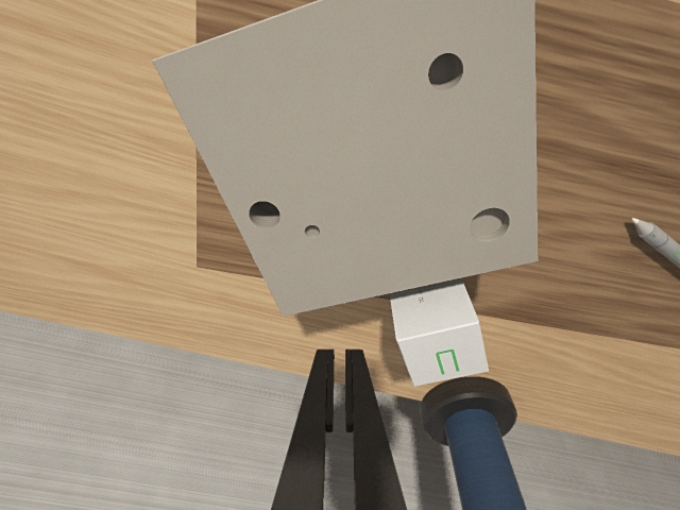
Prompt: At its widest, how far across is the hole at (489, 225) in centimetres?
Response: 1.9

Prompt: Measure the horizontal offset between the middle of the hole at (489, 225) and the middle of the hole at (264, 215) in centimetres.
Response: 10.7

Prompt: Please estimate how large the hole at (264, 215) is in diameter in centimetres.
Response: 1.5

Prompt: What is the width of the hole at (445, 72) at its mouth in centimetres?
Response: 1.3

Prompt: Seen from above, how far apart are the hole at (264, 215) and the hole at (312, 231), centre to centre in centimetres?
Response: 2.4

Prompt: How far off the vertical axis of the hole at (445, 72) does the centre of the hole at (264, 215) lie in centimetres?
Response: 9.8

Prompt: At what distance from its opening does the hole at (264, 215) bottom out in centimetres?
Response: 1.7

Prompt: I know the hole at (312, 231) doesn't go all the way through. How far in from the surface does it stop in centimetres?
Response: 0.4

